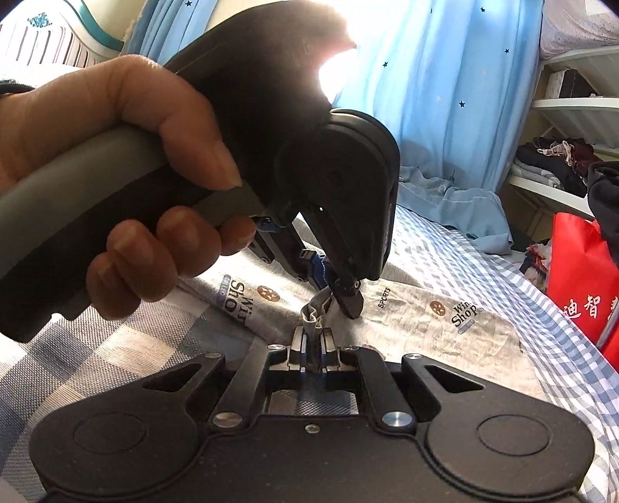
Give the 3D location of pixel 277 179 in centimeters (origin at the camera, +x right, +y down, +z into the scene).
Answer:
(-1.3, -3.3, 10.4)

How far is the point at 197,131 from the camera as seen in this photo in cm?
7.1

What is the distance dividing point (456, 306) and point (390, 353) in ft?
0.33

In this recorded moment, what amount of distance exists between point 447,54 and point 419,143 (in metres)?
0.54

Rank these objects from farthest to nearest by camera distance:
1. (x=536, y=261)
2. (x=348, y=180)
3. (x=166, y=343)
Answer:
1. (x=536, y=261)
2. (x=166, y=343)
3. (x=348, y=180)

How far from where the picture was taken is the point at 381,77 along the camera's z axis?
1.19 m

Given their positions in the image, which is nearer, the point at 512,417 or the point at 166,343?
the point at 512,417

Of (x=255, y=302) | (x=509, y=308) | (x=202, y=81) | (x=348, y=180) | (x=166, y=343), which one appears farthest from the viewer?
(x=509, y=308)

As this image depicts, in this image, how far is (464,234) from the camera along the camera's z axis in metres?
0.97

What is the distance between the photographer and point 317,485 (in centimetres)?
4.0

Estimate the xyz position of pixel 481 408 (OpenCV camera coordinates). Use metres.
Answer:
(0.040, 0.034, 0.054)

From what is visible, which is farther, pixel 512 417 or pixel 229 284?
pixel 229 284

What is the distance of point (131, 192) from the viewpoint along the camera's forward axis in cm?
7.1

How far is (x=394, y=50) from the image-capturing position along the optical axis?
3.640 feet

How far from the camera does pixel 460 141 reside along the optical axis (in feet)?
4.11

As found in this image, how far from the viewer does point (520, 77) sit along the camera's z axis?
0.96m

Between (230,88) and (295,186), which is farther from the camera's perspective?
(295,186)

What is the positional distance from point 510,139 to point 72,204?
1544mm

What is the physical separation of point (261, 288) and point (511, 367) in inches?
8.82

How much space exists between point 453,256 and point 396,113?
95.2 centimetres

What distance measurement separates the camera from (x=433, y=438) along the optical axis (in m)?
0.05

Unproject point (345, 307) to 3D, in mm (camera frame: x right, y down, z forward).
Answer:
(19, 25, 172)

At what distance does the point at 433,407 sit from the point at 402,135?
1.46 metres
